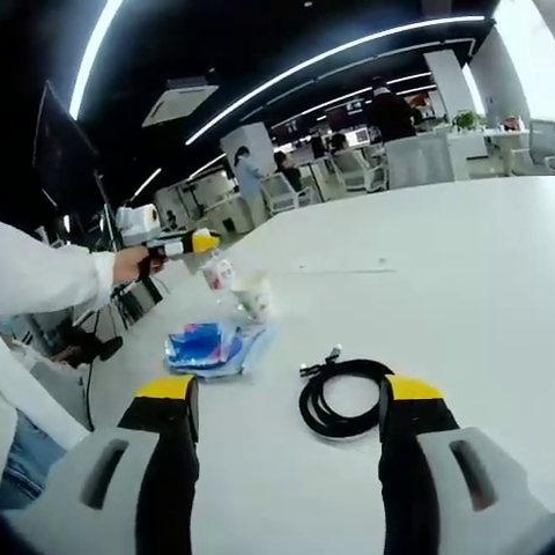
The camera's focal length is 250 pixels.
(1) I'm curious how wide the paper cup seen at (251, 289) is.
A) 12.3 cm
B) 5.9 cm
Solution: B) 5.9 cm
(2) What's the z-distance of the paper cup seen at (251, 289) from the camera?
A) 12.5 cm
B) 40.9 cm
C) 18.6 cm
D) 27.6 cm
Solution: B) 40.9 cm
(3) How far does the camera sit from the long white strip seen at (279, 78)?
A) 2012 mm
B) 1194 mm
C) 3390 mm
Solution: C) 3390 mm
